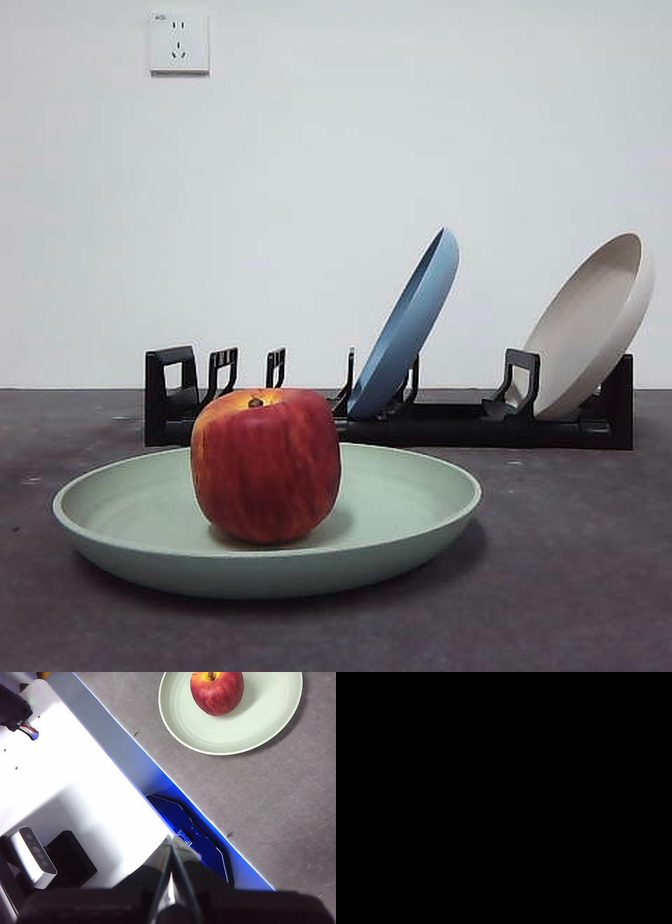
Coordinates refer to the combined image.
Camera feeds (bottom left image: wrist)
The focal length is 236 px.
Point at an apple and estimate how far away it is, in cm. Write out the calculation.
Pixel: (216, 692)
Endpoints: (192, 694), (242, 694)
Size in pixels = 242 - 192 = 50 px
Real size ≈ 6.7 cm
Distance from the camera = focal length · real size / size in pixels = 236 · 6.7 / 50 = 31.6 cm
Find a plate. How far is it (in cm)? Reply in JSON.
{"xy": [262, 716], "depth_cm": 34.1}
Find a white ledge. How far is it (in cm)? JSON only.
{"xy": [79, 803], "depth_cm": 39.5}
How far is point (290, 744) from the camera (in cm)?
32.8
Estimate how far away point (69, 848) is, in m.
0.376
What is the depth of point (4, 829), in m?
0.426
